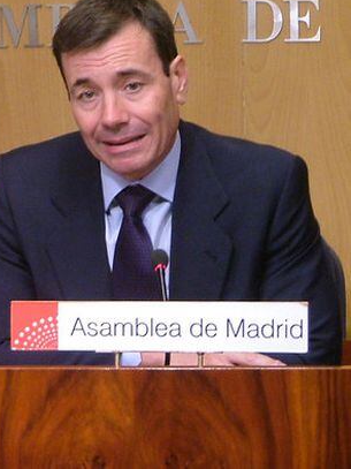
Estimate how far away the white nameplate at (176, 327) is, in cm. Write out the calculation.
Edges: (10, 327), (308, 327)
True size across the view ≈ 35.5 cm
Apparent size = 308 - 10 = 298 px
Focal length ≈ 3650 px
Depth = focal length * true size / apparent size = 3650 * 35.5 / 298 = 434.8 cm
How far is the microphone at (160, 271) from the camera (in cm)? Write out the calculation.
Edges: (162, 249), (162, 300)
True size across the view ≈ 6.3 cm
Apparent size = 300 - 249 = 51 px
Depth = focal length * true size / apparent size = 3650 * 6.3 / 51 = 450.9 cm
